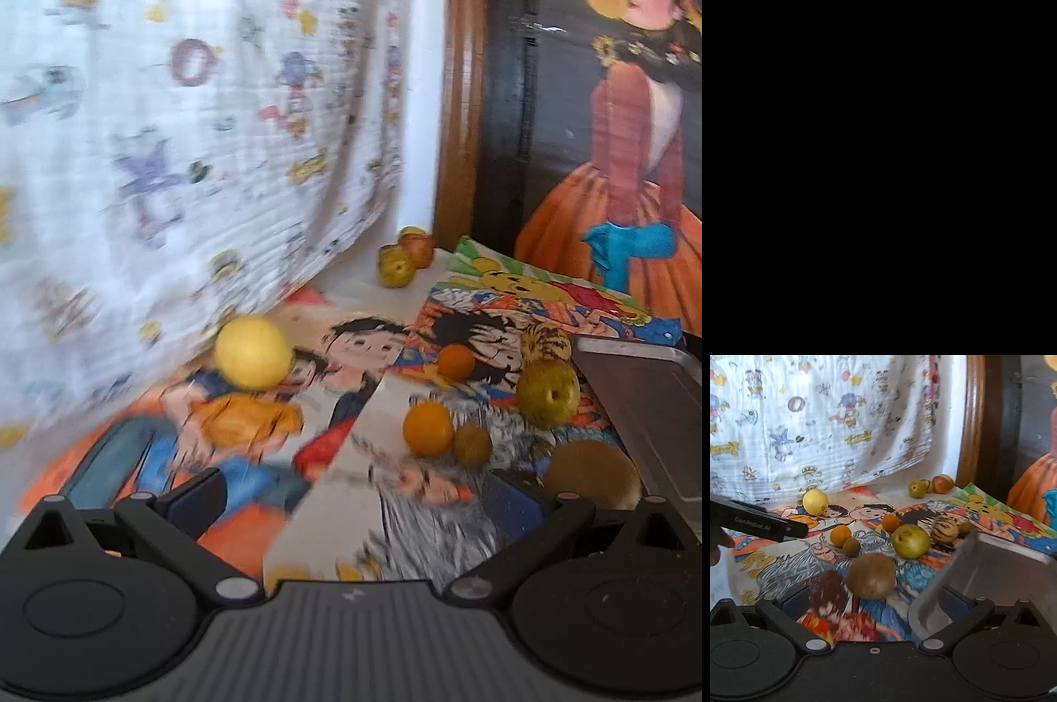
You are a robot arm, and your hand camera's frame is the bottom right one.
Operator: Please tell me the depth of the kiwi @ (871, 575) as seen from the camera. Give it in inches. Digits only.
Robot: 8.1
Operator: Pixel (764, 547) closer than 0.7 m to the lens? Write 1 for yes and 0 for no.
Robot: 1
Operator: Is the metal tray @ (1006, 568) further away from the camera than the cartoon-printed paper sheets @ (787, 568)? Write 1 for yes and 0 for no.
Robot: 1
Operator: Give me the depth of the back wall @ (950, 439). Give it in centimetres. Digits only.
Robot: 69.4
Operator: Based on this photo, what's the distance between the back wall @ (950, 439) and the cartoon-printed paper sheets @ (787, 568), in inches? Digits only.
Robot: 28.3
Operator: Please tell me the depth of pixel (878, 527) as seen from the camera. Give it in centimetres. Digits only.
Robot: 38.6
